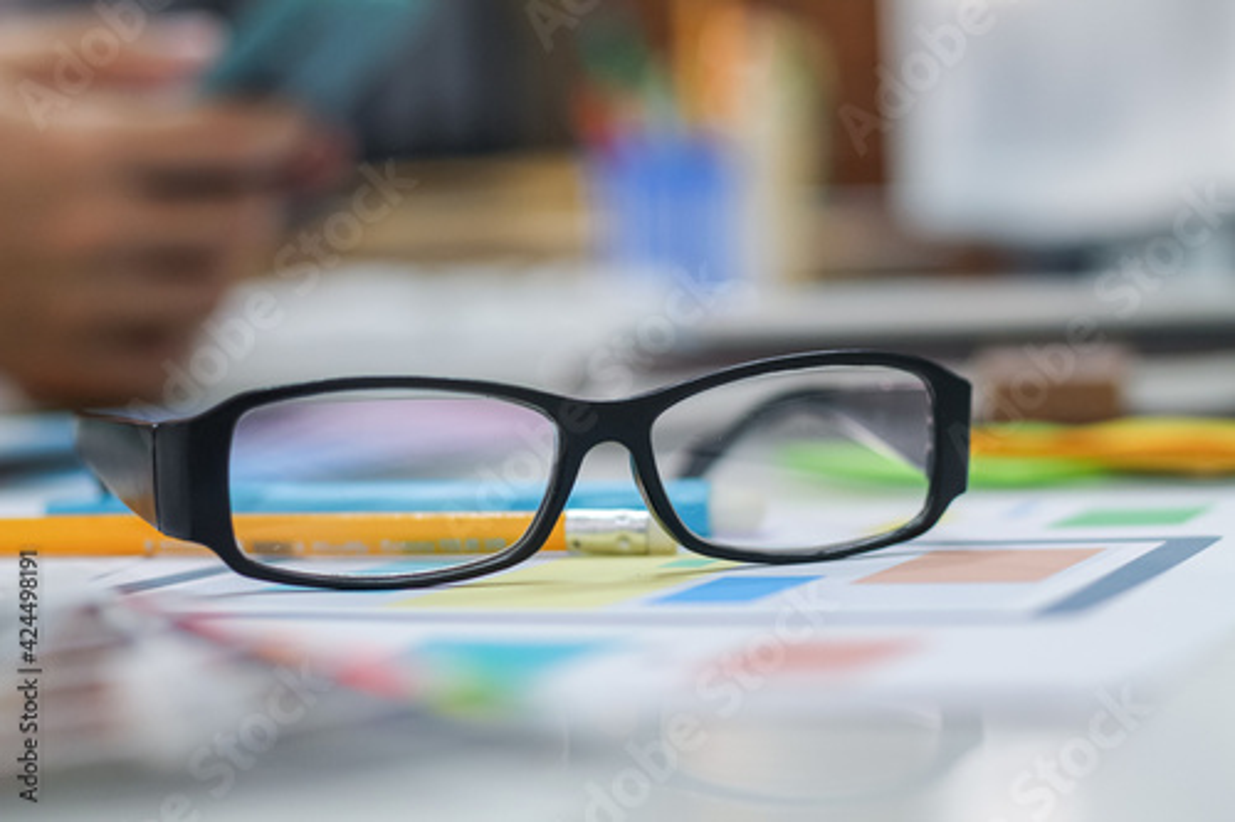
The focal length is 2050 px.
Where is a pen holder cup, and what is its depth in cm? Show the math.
Position in the image: (668, 206)
Opposite edges: (596, 146), (739, 267)
Size in pixels = √((739 − 596)² + (267 − 146)²) = 187 px
True size ≈ 9.0 cm
Distance = focal length × true size / size in pixels = 2050 × 9.0 / 187 = 98.7 cm
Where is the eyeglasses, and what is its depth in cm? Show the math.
Position in the image: (532, 455)
Opposite edges: (109, 485), (962, 448)
Size in pixels = √((962 − 109)² + (485 − 448)²) = 854 px
True size ≈ 15.7 cm
Distance = focal length × true size / size in pixels = 2050 × 15.7 / 854 = 37.7 cm
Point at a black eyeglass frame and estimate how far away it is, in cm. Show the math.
Position in the image: (581, 425)
Opposite edges: (100, 477), (967, 440)
Size in pixels = √((967 − 100)² + (477 − 440)²) = 868 px
True size ≈ 15.1 cm
Distance = focal length × true size / size in pixels = 2050 × 15.1 / 868 = 35.7 cm
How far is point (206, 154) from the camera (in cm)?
64.4
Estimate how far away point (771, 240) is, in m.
0.979
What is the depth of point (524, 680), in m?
0.282
